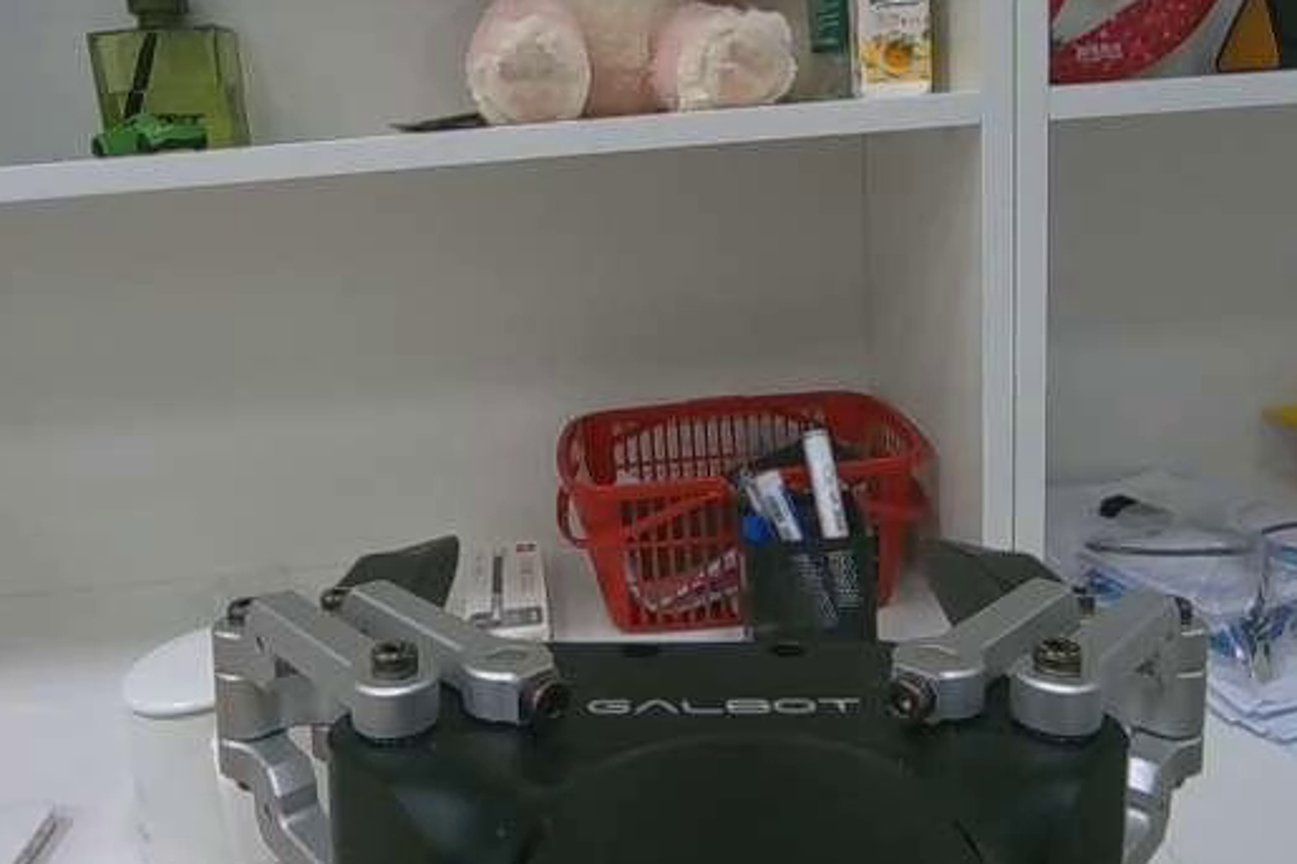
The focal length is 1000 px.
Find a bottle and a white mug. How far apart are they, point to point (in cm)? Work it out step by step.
Bottle: pixel (169, 81), depth ≈ 69.7 cm
White mug: pixel (192, 817), depth ≈ 45.9 cm
Offset in the image plane ≈ 42.1 cm
Depth offset = 69.7 − 45.9 = 23.8 cm
Straight-line distance = √(offset in the image plane² + depth offset²) = √(42.1² + 23.8²) = 48.4 cm
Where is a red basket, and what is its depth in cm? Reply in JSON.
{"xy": [673, 530], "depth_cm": 64.2}
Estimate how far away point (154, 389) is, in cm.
78.0
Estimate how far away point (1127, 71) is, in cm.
64.9
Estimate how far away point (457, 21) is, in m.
0.725
